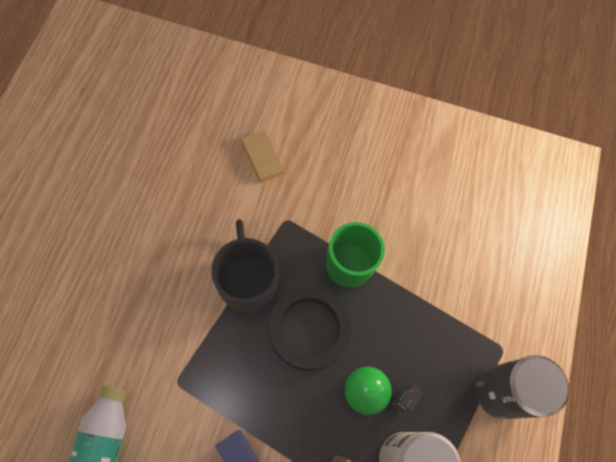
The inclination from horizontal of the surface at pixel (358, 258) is 0 deg.
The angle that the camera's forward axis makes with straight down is 20 deg.
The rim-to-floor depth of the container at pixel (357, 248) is 6.9 cm.
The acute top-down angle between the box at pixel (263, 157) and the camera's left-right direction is 66 deg.
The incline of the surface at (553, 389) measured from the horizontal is 0 deg.
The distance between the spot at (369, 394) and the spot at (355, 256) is 19.1 cm.
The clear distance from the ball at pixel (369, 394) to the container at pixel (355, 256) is 10.7 cm.
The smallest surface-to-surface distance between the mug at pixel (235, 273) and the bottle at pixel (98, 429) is 15.7 cm.
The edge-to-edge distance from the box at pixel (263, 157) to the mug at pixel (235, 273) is 7.7 cm.
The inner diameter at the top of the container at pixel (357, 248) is 6.1 cm.
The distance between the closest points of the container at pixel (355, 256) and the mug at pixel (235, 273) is 6.5 cm.
